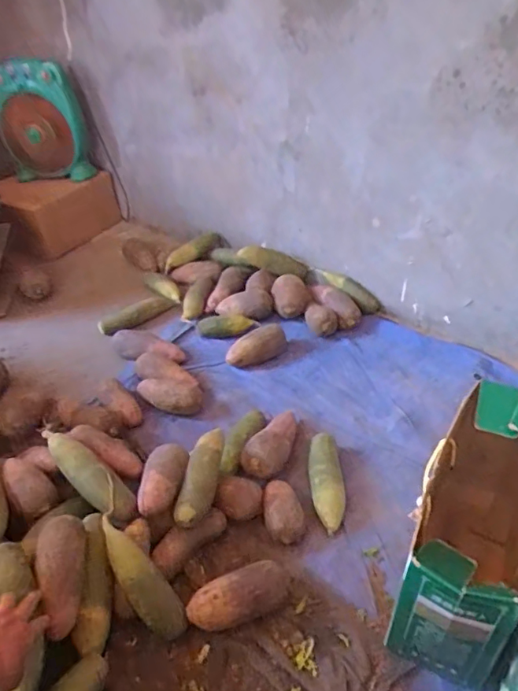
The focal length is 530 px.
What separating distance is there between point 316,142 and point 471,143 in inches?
14.10

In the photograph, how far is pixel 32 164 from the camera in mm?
1491

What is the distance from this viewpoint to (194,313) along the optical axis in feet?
4.509

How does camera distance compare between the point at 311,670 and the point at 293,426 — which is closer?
the point at 311,670

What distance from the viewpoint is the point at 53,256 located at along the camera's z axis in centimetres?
144.7

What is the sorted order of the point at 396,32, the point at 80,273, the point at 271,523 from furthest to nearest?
the point at 80,273
the point at 396,32
the point at 271,523

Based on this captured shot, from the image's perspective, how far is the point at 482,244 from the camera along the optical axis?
1.172m

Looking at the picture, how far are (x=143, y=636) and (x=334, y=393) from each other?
2.045ft

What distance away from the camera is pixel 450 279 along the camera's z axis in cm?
125.3

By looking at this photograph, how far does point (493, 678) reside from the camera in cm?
71.1

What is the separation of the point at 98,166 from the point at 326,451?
1.020 metres

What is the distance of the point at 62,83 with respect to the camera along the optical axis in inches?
47.66

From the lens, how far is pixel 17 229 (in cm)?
134.7

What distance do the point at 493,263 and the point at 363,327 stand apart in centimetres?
33.0

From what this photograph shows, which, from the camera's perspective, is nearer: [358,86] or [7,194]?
[358,86]

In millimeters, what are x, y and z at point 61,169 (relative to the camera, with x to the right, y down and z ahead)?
(-555, -493, 1488)

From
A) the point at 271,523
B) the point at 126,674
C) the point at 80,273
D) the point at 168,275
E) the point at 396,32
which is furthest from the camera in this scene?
the point at 80,273

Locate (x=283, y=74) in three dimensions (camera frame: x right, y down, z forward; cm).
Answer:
(5.3, -59.5, 116.5)

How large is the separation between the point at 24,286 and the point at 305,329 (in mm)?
708

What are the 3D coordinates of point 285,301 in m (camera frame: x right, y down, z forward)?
(0.068, -0.114, 1.365)

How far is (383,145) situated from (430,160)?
0.112 metres

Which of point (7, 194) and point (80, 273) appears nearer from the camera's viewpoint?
point (7, 194)

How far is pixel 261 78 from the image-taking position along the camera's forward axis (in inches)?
47.40
